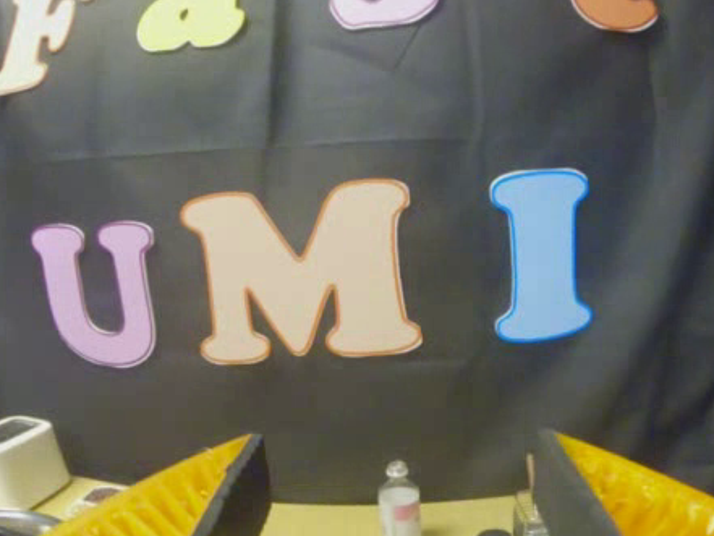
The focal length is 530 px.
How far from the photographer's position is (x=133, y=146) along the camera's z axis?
834 millimetres

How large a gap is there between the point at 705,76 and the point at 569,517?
0.931m

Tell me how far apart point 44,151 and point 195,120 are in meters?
0.343

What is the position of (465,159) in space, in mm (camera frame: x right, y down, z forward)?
(171, -194, 793)

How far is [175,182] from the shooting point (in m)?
0.832

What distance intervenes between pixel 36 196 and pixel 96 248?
19.1 centimetres

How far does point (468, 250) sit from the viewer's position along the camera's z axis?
807 millimetres

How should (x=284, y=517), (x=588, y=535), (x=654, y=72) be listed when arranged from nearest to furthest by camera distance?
1. (x=588, y=535)
2. (x=654, y=72)
3. (x=284, y=517)

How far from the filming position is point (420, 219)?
80.8 cm

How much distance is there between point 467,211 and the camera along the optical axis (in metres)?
0.801

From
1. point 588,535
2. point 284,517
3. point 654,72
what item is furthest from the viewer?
point 284,517

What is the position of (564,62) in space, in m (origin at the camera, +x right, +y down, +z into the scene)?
(0.345, -0.388, 0.757)

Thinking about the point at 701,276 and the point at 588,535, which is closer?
the point at 588,535

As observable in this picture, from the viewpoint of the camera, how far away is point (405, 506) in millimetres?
677

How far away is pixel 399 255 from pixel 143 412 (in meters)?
0.586

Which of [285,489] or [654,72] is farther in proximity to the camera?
[285,489]

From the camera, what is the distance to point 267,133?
2.657 ft

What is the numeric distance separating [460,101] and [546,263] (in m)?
0.329

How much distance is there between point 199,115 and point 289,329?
0.431m

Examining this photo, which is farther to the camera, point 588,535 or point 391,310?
point 391,310

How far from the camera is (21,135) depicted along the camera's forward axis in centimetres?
86.3

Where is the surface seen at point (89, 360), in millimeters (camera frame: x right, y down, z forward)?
(-515, 209, 895)

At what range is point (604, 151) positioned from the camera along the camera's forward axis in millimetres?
768
